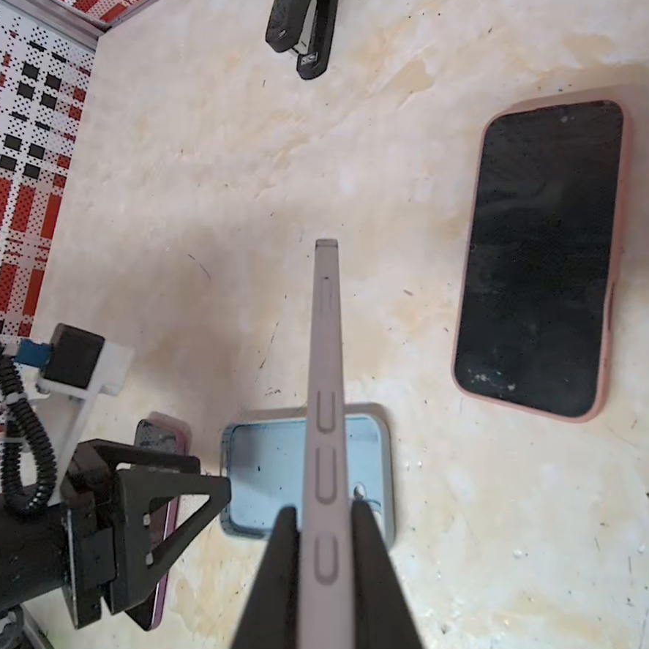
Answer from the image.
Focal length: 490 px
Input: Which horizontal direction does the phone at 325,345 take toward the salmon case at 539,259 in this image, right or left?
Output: right
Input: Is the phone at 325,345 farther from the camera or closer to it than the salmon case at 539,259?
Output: closer
